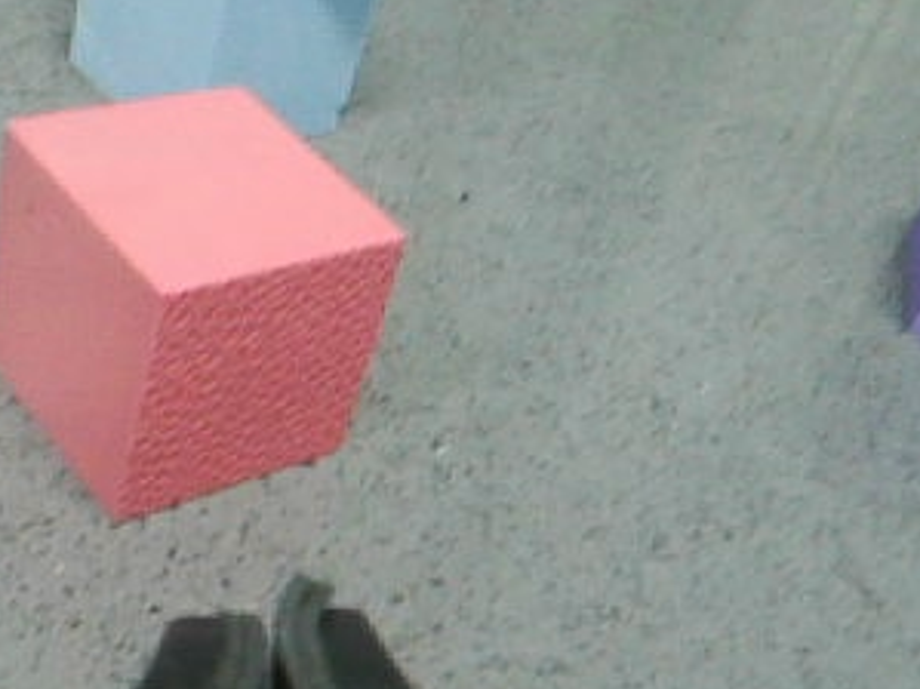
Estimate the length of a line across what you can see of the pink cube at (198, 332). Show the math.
True span ≈ 8.5 cm
Endpoints: (163, 96), (222, 488)
Apparent span = √((222 - 163)² + (488 - 96)²) = 396 px
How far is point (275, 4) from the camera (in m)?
0.407
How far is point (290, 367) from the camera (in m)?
0.310
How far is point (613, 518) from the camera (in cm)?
34.3
